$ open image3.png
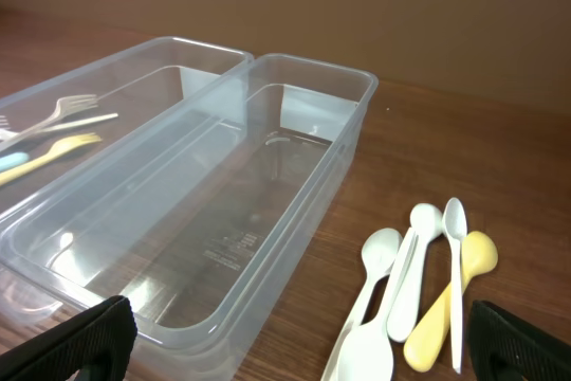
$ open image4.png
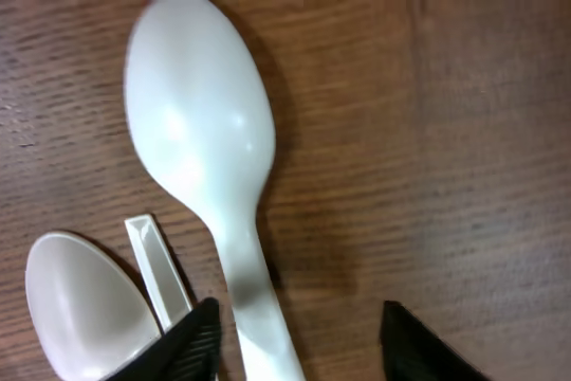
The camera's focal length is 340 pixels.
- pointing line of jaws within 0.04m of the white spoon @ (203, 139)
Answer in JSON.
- {"value": false}
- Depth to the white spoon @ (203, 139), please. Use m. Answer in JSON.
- {"value_m": 0.080}
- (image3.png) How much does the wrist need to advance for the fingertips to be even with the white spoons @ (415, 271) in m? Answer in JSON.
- {"value_m": 0.155}
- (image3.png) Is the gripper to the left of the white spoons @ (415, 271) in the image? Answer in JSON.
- {"value": true}
